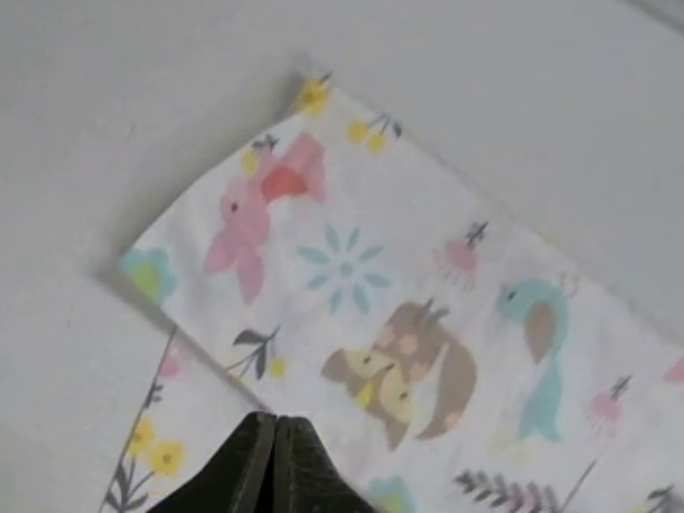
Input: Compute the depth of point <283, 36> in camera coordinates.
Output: It's 333 mm away.
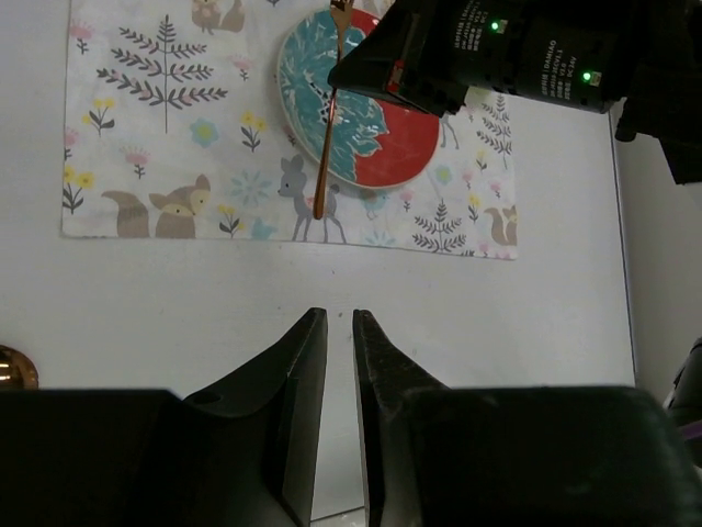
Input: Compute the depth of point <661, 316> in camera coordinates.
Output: It's 752 mm away.
